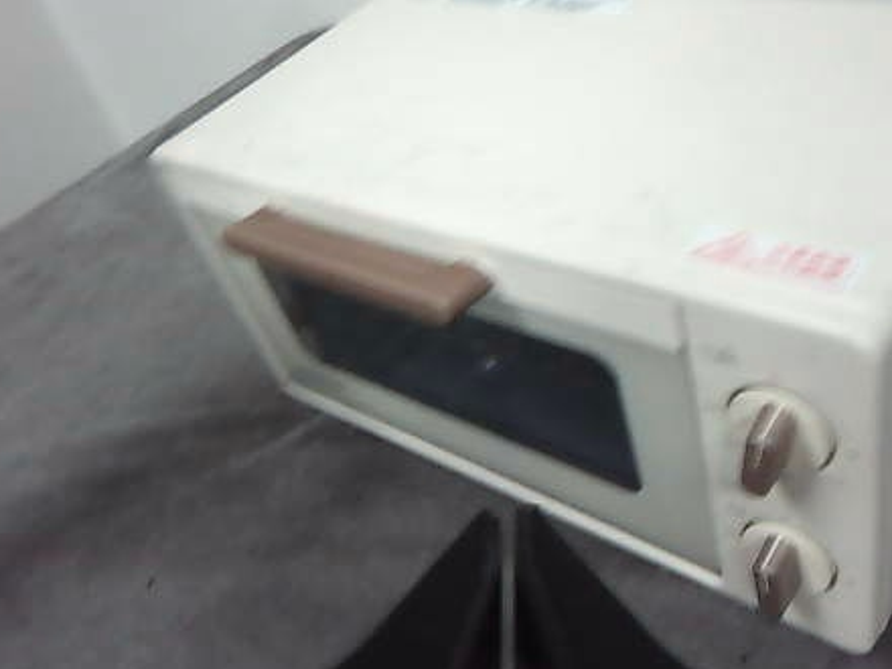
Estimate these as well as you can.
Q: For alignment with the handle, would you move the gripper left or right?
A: left
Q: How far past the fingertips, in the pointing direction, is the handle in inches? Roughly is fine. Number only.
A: 9
